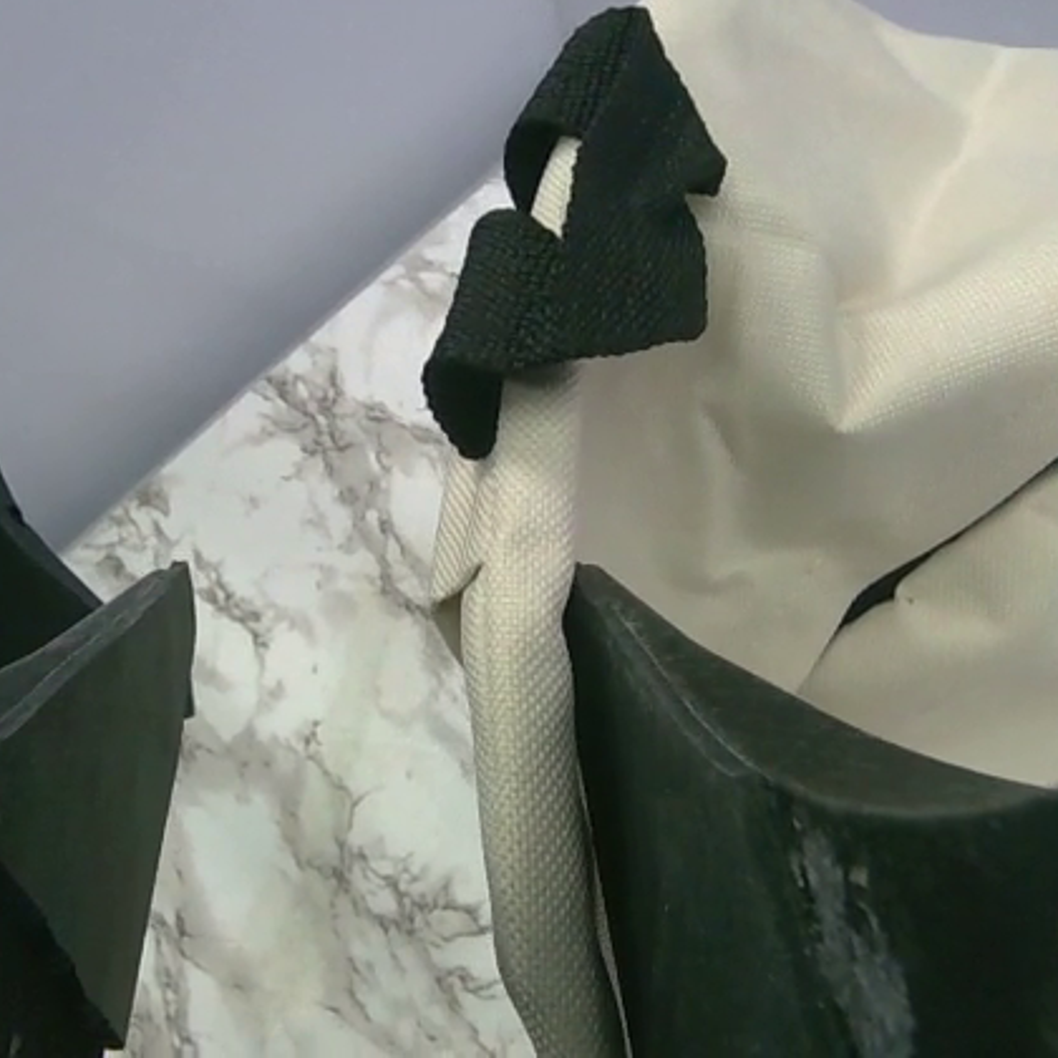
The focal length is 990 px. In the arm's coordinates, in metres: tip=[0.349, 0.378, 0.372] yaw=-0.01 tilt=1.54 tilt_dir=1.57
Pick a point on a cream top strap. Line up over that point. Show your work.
Cream top strap: at (517, 605)
Spot straight below the gripper: (690, 1000)
Error right in the picture ≈ 0.024 m (measured in the arm's xy plane; from this camera angle, the point appears left of the landing spot)
Error up in the picture ≈ -0.014 m (measured in the arm's xy plane; from this camera angle, the point appears above the landing spot)
Picture right, in the arm's axes = (cos(yaw), sin(yaw)) = (cos(-0.01), sin(-0.01)) = (1.000, -0.010)
Picture up, in the arm's axes = (-sin(yaw), cos(yaw)) = (0.010, 1.000)
Move = error right × picture right + error up × picture up = 0.024 × (1.000, -0.010) + (-0.014) × (0.010, 1.000) = (0.024, -0.014) m
Target = tip + move = (0.349, 0.378) + (0.024, -0.014) = (0.373, 0.364) m
Distance to move = √(0.024² + (-0.014)²) = 0.028 m
Lined up before the move (within 0.02 m)? 0.028 ≥ 0.02, so no
